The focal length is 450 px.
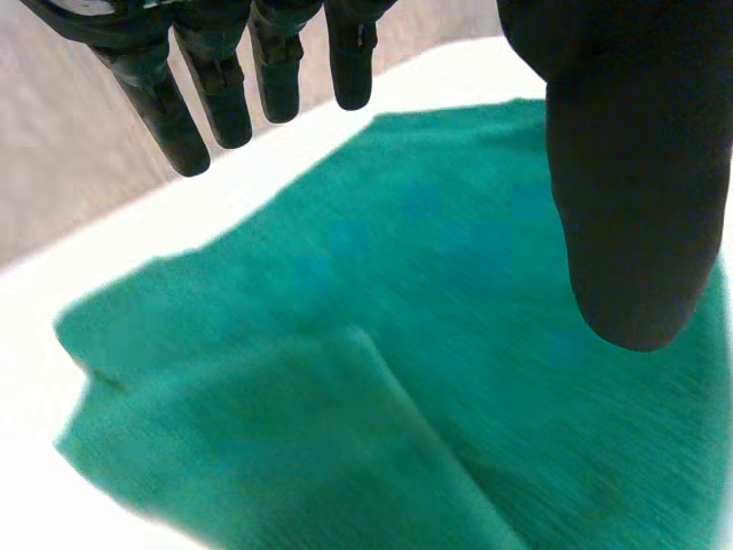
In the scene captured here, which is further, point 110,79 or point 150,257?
point 110,79

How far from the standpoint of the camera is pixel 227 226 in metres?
0.483

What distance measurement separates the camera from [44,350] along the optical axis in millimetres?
385

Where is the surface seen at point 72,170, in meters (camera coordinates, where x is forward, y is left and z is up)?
(0.623, 0.412, 0.152)

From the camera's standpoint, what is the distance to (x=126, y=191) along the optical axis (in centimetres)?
67.2

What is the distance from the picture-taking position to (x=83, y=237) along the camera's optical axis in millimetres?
614

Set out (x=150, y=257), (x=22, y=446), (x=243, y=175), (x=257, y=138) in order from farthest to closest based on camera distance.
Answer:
(x=257, y=138) > (x=243, y=175) > (x=150, y=257) > (x=22, y=446)

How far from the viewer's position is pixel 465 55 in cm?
78.8

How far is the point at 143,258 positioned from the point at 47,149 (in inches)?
10.49

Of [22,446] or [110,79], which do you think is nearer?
[22,446]

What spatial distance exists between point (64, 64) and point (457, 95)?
0.520m

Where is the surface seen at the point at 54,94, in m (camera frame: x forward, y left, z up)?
(0.586, 0.412, 0.243)

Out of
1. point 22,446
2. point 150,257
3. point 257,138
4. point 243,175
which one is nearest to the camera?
point 22,446

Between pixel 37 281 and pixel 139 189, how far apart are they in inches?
8.27

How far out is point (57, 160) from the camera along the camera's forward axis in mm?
609

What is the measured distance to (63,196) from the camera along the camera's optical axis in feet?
2.052

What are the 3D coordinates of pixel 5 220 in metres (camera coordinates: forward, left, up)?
(0.593, 0.482, 0.078)

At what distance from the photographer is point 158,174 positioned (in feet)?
2.276

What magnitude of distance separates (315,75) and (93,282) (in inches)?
21.09

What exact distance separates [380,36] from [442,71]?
204 mm

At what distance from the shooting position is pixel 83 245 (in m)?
0.587

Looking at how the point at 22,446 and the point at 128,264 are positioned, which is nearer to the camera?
the point at 22,446

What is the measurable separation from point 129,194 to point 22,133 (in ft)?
0.477
